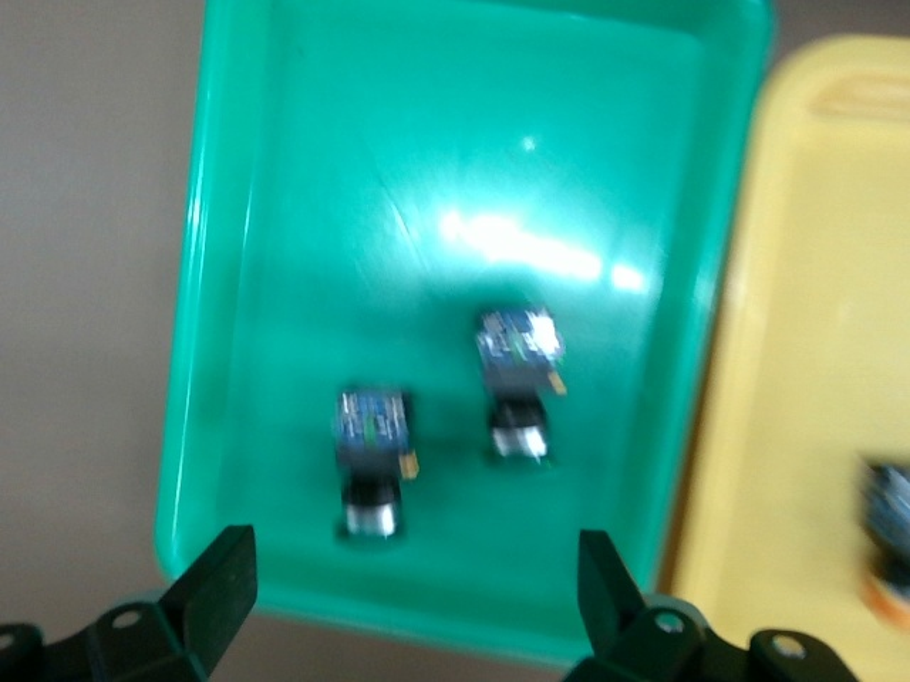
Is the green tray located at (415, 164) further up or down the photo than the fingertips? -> The green tray located at (415, 164) is further up in the photo.
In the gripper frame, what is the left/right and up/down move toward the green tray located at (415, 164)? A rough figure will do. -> 1 centimeter to the left, then 14 centimeters up.
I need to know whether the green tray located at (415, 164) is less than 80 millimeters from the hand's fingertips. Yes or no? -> No.
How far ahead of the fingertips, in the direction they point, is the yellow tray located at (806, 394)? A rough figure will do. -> About 11 centimeters.
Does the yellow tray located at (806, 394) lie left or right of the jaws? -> Right.
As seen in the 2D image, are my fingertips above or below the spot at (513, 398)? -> In the 2D image, the fingertips are below the spot at (513, 398).
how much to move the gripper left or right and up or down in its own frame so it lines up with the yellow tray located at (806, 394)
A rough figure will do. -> 19 centimeters to the right, then 2 centimeters up.
